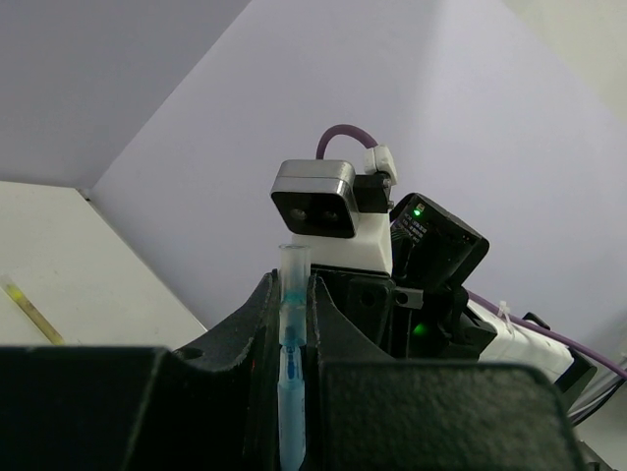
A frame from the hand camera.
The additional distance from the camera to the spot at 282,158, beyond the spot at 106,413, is 77.1 centimeters.
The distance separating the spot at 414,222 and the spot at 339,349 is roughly 19.9 centimeters.
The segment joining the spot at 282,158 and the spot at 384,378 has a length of 79.1 centimeters.
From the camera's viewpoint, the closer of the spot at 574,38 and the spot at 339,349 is the spot at 339,349.
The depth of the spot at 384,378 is 3.3 centimeters.
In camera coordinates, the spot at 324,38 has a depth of 77.7 centimeters.
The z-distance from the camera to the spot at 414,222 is 26.4 centimeters.
